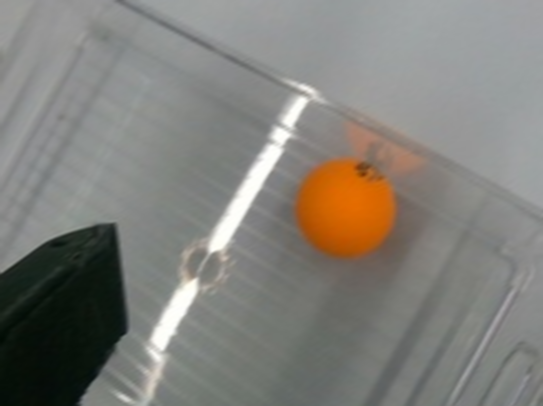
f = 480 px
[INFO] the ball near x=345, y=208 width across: 0.04 m.
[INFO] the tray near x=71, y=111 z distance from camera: 0.26 m.
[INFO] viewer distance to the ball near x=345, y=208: 0.18 m.
